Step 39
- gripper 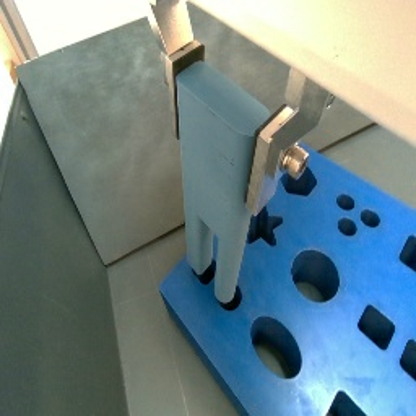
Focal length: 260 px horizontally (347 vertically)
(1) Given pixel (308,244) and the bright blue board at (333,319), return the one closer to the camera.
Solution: The bright blue board at (333,319)
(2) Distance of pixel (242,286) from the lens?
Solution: 24.4 centimeters
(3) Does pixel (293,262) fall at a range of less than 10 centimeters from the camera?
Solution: No
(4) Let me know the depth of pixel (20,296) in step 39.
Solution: 19.2 centimeters
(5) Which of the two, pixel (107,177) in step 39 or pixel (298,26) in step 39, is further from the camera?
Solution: Pixel (107,177) in step 39
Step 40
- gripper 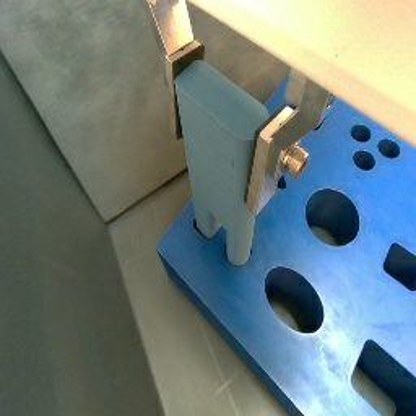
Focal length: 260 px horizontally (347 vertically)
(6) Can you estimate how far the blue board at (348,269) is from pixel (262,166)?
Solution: 12.8 centimeters
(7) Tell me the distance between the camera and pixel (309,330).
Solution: 21.9 centimeters
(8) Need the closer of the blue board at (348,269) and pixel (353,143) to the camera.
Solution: The blue board at (348,269)
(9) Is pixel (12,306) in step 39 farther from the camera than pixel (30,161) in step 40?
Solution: No
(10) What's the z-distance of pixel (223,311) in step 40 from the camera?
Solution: 19.8 centimeters
